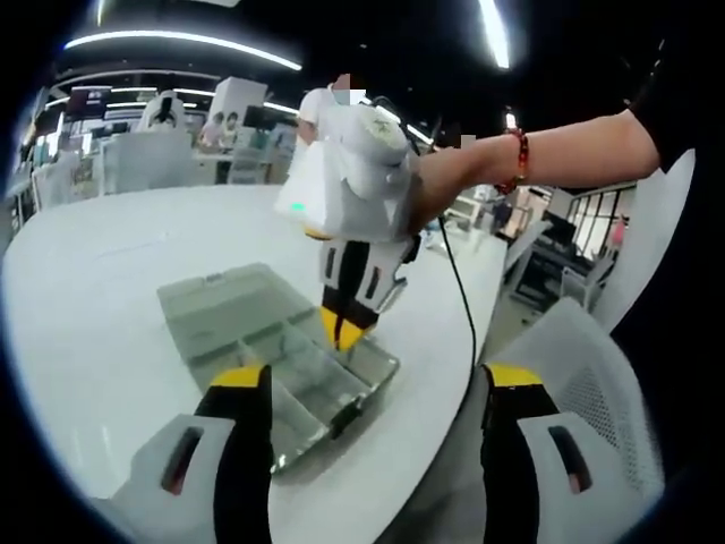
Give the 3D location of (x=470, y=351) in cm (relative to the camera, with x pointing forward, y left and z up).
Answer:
(33.1, -14.9, -13.5)

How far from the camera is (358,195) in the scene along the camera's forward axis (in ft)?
0.381

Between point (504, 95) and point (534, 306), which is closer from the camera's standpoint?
point (534, 306)

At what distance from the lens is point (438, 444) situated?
0.588ft

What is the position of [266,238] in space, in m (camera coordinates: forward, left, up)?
(0.518, 0.246, 0.058)

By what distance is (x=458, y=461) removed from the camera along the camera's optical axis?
165 millimetres

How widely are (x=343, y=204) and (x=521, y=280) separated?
127.43 inches

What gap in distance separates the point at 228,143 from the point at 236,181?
107.6cm

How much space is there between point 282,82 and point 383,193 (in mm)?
5397

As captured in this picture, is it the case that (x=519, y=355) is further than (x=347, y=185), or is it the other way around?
(x=519, y=355)

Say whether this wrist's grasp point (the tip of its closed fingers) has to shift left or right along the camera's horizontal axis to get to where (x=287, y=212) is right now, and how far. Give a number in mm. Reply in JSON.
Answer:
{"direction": "left", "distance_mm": 46}

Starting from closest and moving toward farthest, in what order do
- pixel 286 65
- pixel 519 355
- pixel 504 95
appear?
pixel 519 355, pixel 504 95, pixel 286 65

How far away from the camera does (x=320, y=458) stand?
146 mm

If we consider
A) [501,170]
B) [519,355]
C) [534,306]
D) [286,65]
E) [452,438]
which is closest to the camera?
[501,170]

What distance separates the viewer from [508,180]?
0.174 metres

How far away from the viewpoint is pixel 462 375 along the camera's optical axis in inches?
10.99

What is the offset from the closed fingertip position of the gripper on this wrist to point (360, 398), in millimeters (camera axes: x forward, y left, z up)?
(46, 7, -57)

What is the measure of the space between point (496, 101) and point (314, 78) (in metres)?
3.442

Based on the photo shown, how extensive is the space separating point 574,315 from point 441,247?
583mm

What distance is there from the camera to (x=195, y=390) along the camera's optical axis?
0.515 ft

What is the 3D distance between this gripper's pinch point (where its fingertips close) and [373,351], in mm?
113

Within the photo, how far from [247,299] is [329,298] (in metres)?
0.123

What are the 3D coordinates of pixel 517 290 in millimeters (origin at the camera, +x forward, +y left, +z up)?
(2728, -1872, -354)

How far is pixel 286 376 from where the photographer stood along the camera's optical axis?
0.215 meters

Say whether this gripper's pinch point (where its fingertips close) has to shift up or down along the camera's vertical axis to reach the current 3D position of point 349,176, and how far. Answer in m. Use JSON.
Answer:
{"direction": "up", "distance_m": 0.091}

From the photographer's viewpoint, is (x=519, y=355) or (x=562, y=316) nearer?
(x=562, y=316)

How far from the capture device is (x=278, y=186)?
115.8 centimetres
